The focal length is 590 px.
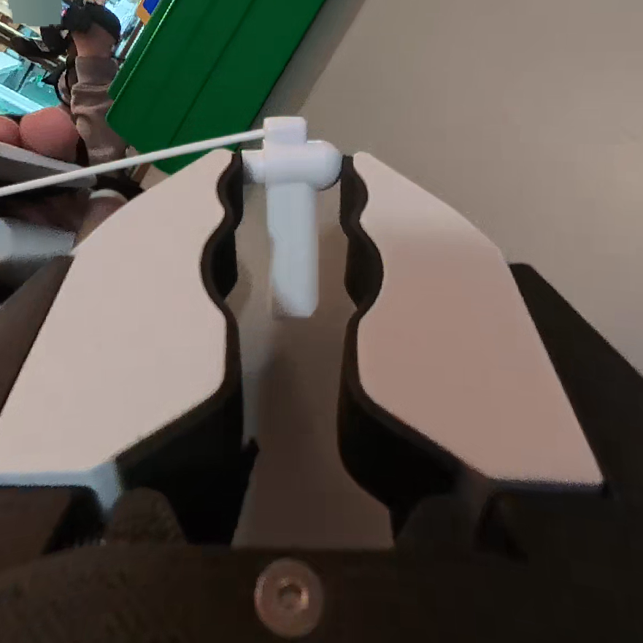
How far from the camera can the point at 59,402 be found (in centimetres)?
7.4

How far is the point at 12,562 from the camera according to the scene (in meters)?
0.061

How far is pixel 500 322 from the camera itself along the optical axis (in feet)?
0.288

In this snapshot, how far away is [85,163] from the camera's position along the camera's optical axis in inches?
9.85

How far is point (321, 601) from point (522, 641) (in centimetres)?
1.7

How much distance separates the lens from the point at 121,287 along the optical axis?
0.089 m

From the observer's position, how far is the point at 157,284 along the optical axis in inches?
3.51

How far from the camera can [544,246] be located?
0.170m

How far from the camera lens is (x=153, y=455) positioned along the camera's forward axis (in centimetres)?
7.1

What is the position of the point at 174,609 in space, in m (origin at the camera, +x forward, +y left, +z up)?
(0.056, 0.013, -0.023)

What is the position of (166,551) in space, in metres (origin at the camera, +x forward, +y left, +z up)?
(0.059, 0.014, -0.020)

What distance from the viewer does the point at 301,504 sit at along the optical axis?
0.728 ft

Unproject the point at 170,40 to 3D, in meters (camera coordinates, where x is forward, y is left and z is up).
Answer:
(0.393, 0.111, 0.208)
